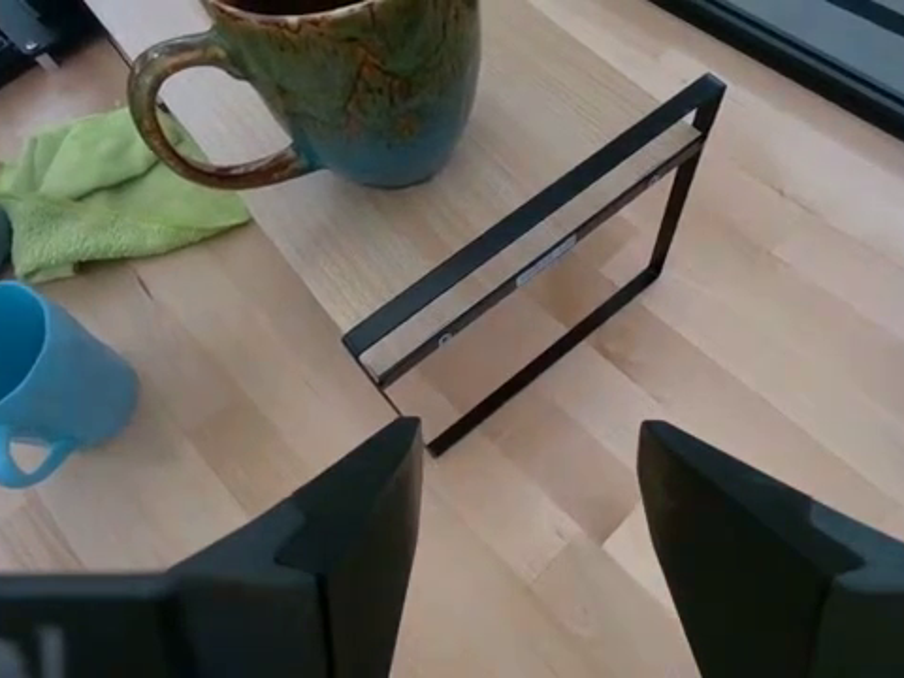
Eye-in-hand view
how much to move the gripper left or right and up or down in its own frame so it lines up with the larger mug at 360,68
left by 5.3 cm; up by 6.9 cm
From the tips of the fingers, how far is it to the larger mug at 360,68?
15.6 cm
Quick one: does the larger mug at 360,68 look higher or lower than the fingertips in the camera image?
higher
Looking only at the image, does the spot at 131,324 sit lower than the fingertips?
no
